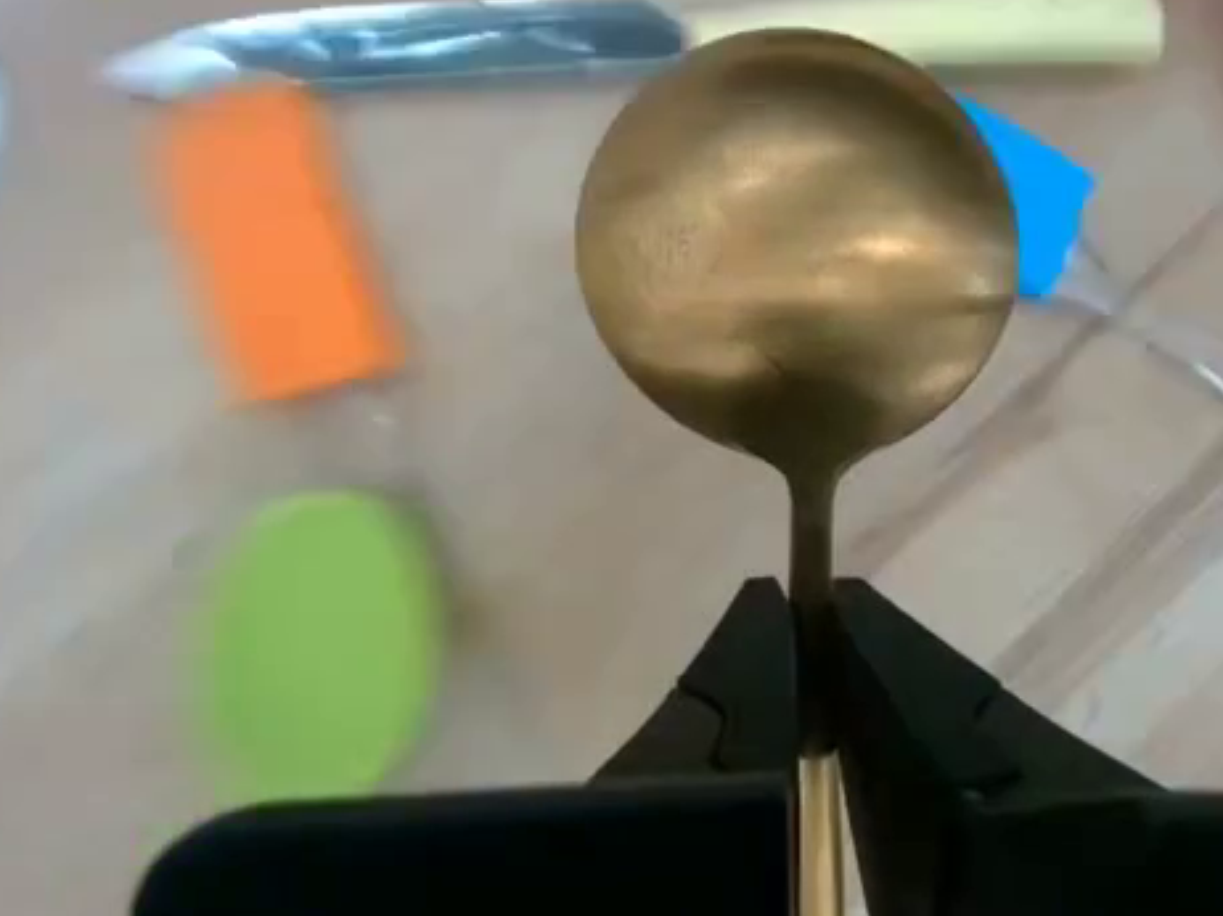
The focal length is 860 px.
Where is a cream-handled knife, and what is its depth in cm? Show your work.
Pixel: (1044, 19)
Edges: (124, 54), (1162, 17)
Apparent size = √((1162 - 124)² + (54 - 17)²) = 1039 px
True size ≈ 21.6 cm
Distance from the camera = focal length × true size / apparent size = 860 × 21.6 / 1039 = 17.9 cm
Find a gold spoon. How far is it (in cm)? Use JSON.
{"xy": [795, 239], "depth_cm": 9.1}
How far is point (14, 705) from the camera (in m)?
0.164
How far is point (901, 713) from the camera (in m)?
0.071
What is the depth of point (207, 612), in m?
0.170
